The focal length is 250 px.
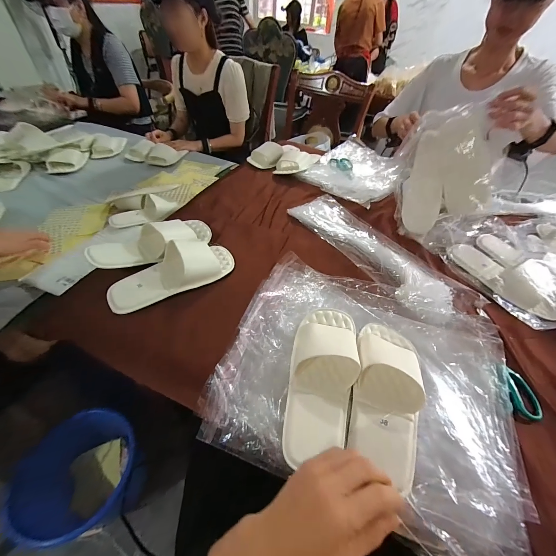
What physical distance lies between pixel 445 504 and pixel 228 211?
2.224ft

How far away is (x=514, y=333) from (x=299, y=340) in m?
0.405

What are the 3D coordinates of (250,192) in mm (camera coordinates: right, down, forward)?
(-82, -257, 762)

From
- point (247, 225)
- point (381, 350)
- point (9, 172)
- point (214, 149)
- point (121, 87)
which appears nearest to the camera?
point (381, 350)

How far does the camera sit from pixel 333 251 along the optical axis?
58.3 centimetres

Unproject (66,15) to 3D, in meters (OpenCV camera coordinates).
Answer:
(-0.958, -1.189, 1.150)

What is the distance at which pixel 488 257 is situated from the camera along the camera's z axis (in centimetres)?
60.7

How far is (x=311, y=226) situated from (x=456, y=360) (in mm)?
399

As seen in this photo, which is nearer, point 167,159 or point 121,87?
point 167,159

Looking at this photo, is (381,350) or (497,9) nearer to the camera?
(381,350)

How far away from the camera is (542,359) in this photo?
1.448ft

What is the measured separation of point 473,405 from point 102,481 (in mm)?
1010

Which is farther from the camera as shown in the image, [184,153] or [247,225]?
[184,153]

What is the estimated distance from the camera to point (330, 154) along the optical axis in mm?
939

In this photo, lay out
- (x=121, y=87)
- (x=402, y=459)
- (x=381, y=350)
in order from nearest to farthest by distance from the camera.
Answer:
1. (x=402, y=459)
2. (x=381, y=350)
3. (x=121, y=87)

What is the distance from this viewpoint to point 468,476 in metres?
0.309

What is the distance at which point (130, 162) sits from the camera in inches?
39.81

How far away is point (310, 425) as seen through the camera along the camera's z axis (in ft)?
1.100

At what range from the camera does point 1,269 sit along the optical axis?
581 millimetres

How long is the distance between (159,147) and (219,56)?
45.2 cm

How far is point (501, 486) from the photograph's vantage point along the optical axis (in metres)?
0.304

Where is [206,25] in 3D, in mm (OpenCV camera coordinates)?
(-271, -948, 956)

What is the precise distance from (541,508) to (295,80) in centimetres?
160.4
